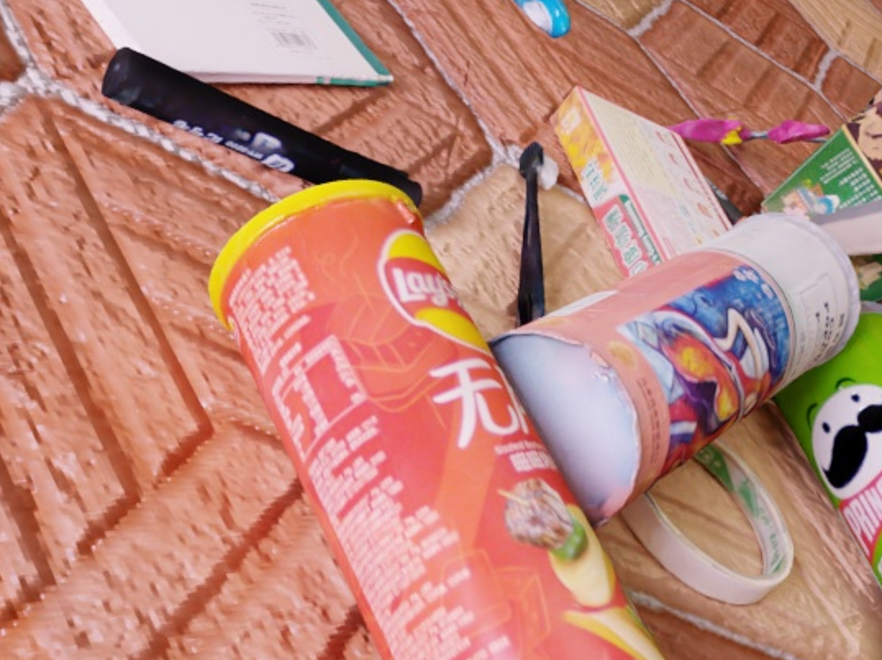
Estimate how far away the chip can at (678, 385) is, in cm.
56.0
